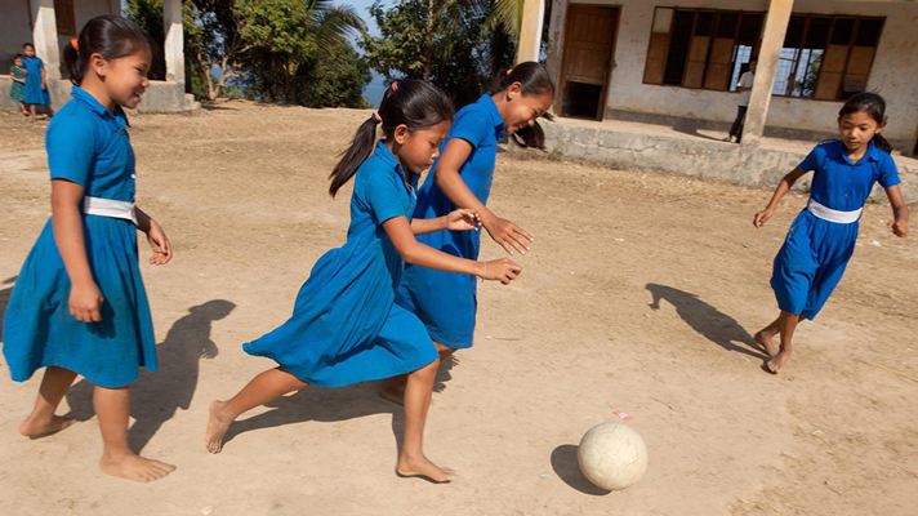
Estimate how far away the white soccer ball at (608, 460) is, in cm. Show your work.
Edge pixels: (577, 456), (648, 456)
Actual size ≈ 28.1 cm
Size in pixels = 648 − 577 = 71 px
Focal length ≈ 630 px
Depth = focal length × actual size ÷ size in pixels = 630 × 28.1 ÷ 71 = 249.3 cm
